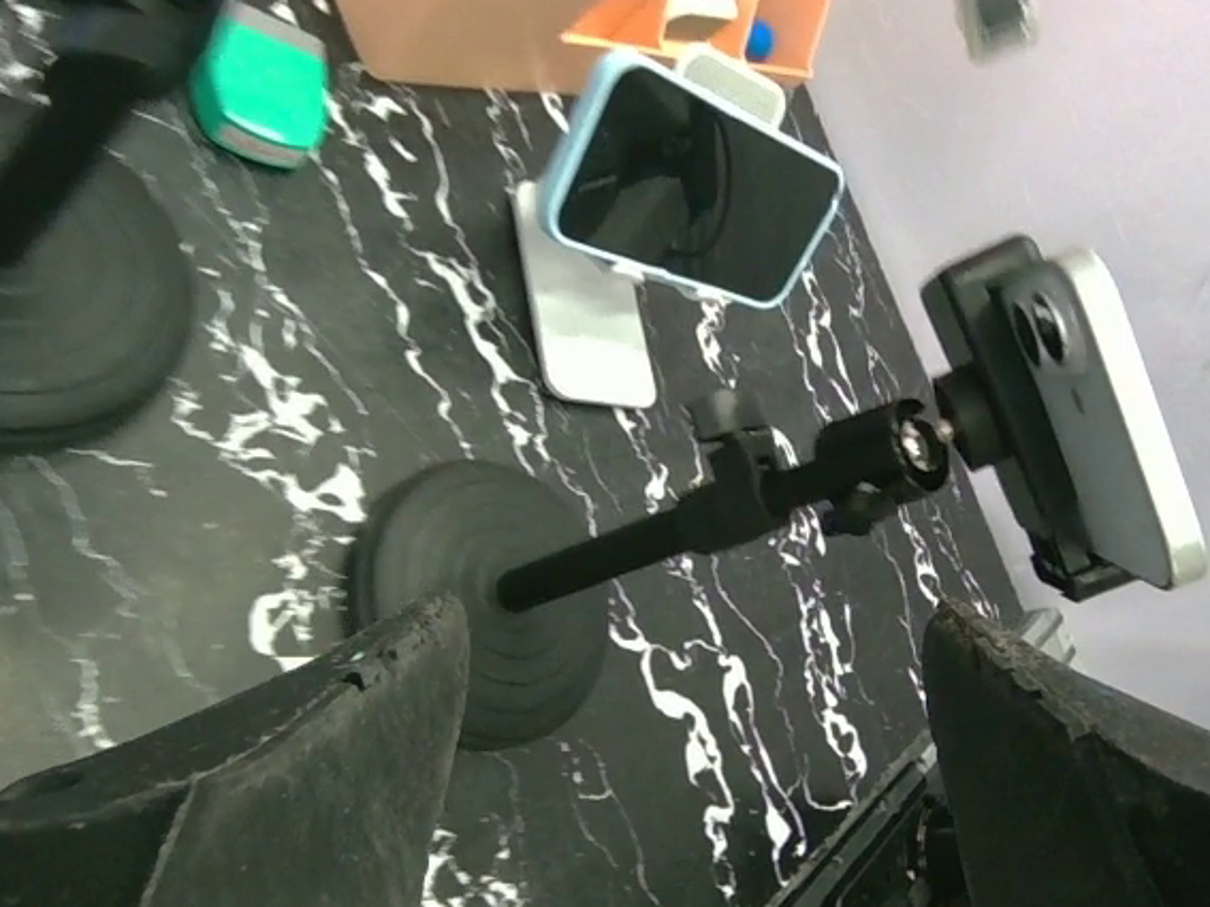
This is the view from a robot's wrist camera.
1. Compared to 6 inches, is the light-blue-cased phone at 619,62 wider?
No
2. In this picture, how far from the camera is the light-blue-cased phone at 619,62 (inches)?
13.0
